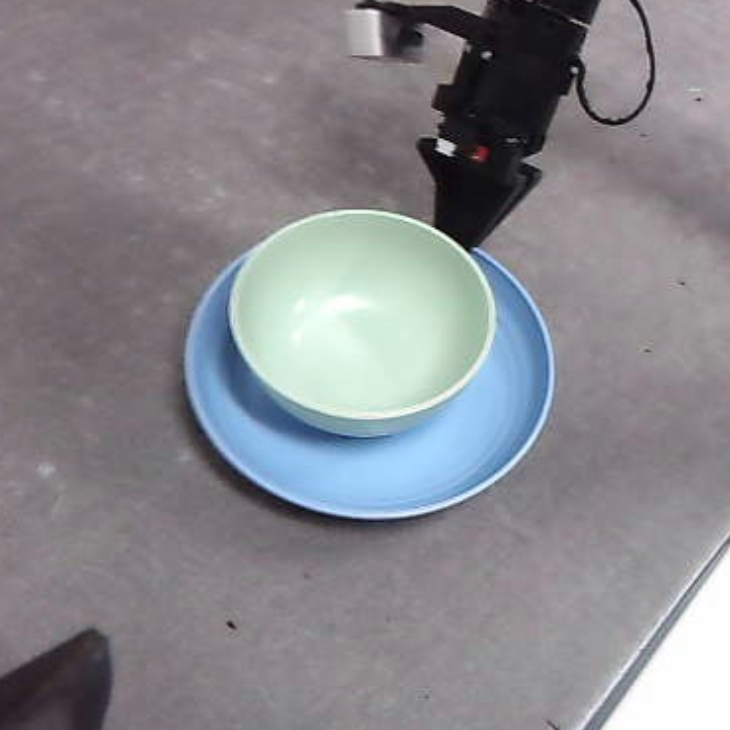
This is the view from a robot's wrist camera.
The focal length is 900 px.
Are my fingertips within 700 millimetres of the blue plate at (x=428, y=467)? yes
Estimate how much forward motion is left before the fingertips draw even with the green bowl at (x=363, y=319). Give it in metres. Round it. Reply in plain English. Along the tool axis, the green bowl at (x=363, y=319) sits beyond the tool tip by 0.44 metres.
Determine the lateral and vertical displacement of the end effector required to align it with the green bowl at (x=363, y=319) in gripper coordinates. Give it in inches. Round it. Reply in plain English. To center the green bowl at (x=363, y=319) on the tool axis, the gripper moves 2 inches to the left and 2 inches down.
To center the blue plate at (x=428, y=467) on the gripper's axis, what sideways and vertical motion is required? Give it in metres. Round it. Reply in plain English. The sideways and vertical offset from the gripper's axis to the blue plate at (x=428, y=467) is 0.01 metres to the left and 0.12 metres down.
